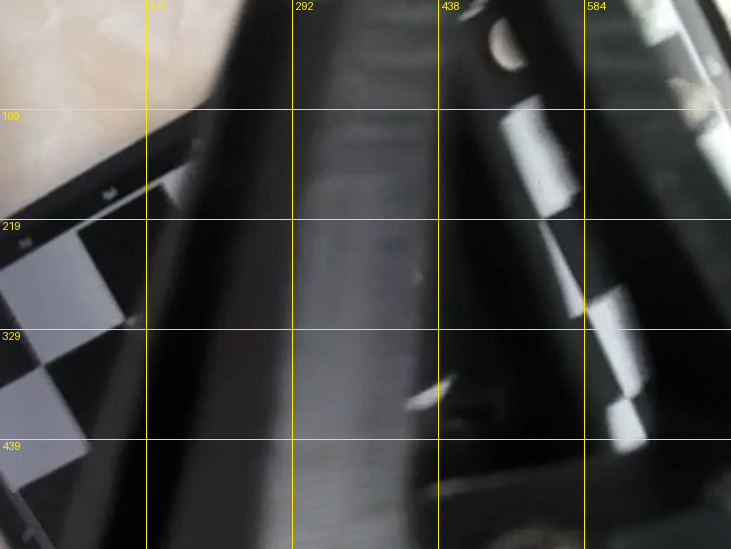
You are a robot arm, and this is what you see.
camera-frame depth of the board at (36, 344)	28.0 cm
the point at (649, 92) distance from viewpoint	7.6 cm
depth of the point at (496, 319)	10.8 cm
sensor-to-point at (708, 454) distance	7.3 cm
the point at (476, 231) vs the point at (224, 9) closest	the point at (476, 231)
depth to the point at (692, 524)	6.4 cm
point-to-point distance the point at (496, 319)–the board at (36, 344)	21.0 cm
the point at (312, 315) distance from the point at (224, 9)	24.3 cm
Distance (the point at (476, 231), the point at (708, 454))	4.1 cm
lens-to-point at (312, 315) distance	5.7 cm
